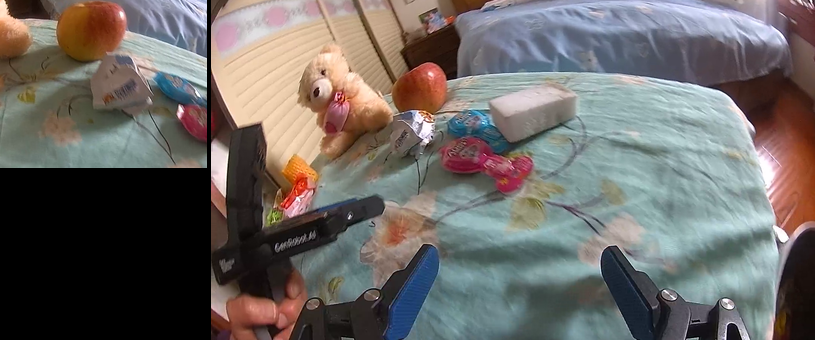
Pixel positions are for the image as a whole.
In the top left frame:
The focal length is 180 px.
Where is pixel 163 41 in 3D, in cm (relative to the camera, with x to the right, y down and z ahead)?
(13.0, -10.1, 38.4)

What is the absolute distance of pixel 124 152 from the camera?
0.463 feet

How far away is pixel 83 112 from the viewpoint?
0.562ft

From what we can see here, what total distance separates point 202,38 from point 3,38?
1.569 ft

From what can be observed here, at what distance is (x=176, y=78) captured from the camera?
20.8cm

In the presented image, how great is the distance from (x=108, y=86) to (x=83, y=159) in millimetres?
67

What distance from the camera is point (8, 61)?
0.768 feet

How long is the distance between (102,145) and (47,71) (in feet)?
0.399

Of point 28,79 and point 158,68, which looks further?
point 158,68

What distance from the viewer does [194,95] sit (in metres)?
0.190

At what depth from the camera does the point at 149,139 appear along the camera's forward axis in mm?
154

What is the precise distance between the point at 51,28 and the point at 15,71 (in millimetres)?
138

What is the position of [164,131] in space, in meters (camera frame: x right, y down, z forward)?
(0.058, 0.045, 0.162)

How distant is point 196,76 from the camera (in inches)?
9.76

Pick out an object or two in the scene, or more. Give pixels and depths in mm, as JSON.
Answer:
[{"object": "crumpled white carton", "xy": [119, 87], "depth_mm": 163}, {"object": "blue wrapper", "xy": [177, 86], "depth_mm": 195}, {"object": "apple", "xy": [91, 30], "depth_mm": 202}]

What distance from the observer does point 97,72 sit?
0.570ft

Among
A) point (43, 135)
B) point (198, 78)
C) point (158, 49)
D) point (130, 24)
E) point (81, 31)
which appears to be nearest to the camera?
point (43, 135)

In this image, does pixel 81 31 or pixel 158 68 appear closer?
pixel 81 31
